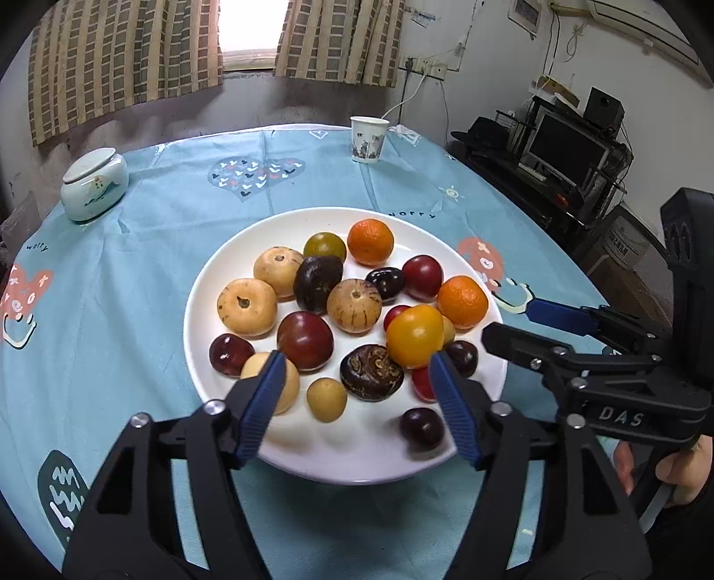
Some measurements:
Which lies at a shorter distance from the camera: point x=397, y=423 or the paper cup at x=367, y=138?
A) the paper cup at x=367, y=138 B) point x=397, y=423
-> B
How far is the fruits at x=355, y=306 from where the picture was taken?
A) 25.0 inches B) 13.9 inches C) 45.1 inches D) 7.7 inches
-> D
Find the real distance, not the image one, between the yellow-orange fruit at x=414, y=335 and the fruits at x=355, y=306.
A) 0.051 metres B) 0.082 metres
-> A
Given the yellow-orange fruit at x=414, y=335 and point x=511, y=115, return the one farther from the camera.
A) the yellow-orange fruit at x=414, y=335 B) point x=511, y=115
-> B
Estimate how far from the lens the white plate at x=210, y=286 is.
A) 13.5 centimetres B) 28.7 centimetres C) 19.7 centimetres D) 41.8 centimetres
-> C
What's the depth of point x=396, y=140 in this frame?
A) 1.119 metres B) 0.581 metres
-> B
